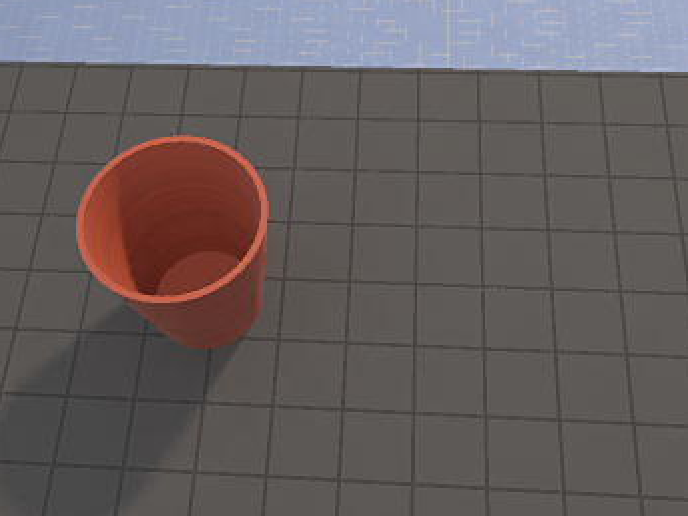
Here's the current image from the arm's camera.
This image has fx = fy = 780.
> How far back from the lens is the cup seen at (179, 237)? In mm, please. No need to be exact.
403
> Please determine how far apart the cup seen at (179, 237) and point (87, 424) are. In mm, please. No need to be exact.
105
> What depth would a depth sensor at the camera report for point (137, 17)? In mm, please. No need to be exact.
1397
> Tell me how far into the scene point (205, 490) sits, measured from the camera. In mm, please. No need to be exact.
362
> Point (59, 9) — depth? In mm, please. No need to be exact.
1411
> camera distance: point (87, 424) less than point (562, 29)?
yes
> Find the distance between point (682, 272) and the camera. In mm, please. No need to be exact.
411
